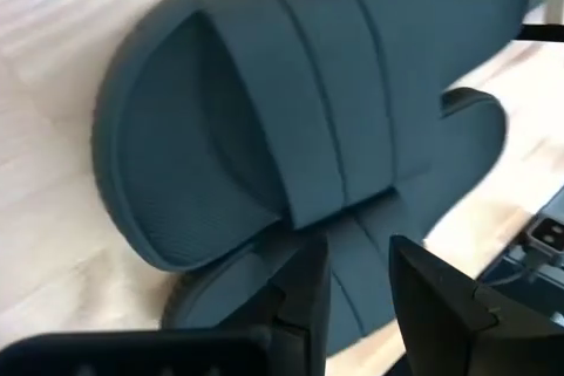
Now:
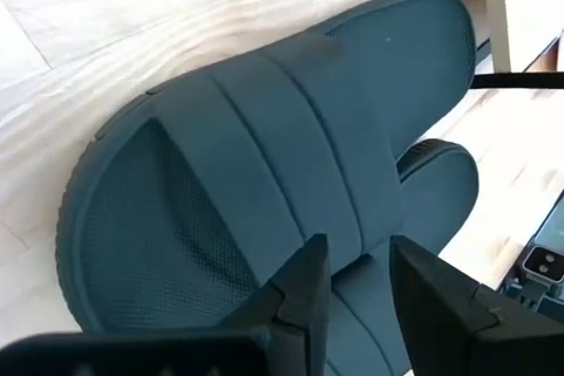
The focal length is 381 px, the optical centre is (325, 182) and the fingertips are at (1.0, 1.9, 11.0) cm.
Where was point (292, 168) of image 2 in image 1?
[338, 84]
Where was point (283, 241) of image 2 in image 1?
[318, 165]
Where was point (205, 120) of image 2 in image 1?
[255, 18]
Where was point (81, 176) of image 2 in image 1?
[121, 65]
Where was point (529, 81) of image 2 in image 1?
out of view
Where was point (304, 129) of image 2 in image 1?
[356, 43]
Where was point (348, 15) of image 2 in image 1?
out of view
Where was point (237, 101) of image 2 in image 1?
[290, 2]
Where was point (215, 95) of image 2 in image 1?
out of view
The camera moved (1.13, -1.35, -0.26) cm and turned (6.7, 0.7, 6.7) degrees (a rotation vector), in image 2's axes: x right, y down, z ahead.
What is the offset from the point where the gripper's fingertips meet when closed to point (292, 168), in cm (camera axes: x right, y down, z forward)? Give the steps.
In image 1: (338, 84)
Lens distortion: small
Corrected for the turn = (338, 84) rotated by (-6.7, -0.7, -6.7) degrees = (324, 130)
Disparity in y = 130 − 168 = -38 px
Pixels from centre = 130 − 182 = -52 px
Depth = (focal length × move down − pixels from centre × move ahead) ÷ disparity = (381 × (-1.35) − (-52) × (-0.26)) ÷ (-38) = (-514.35 − 13.52) ÷ (-38) = -527.87 ÷ (-38) = 13.9 cm
Right of the camera = (x − centre x) × depth ÷ focal length = (292 − 325) × 13.9 ÷ 381 = -1.2 cm
Down from the camera = (y − centre y) × depth ÷ focal length = (168 − 182) × 13.9 ÷ 381 = -0.5 cm
Offset = (right, down, depth) − fingertips = (-1.2, -0.5, 13.9) − (1.0, 1.9, 11.0) = (-2.2, -2.4, 2.9) cm
Would the fingertips close on that exact spot? no
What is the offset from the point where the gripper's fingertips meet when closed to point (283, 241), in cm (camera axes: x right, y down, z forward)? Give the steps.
In image 1: (318, 165)
Lens distortion: small
Corrected for the turn = (318, 165) rotated by (-6.7, -0.7, -6.7) degrees = (314, 211)
Disparity in x = 314 − 283 = 31 px
Pixels from centre = 314 − 325 = -11 px
Depth = (focal length × move right − pixels from centre × move ahead) ÷ disparity = (381 × 1.13 − (-11) × (-0.26)) ÷ 31 = (430.53 − 2.86) ÷ 31 = 427.67 ÷ 31 = 13.8 cm
Right of the camera = (x − centre x) × depth ÷ focal length = (283 − 325) × 13.8 ÷ 381 = -1.5 cm
Down from the camera = (y − centre y) × depth ÷ focal length = (241 − 182) × 13.8 ÷ 381 = 2.1 cm
Offset = (right, down, depth) − fingertips = (-1.5, 2.1, 13.8) − (1.0, 1.9, 11.0) = (-2.5, 0.2, 2.8) cm
Would the fingertips close on that exact spot? no
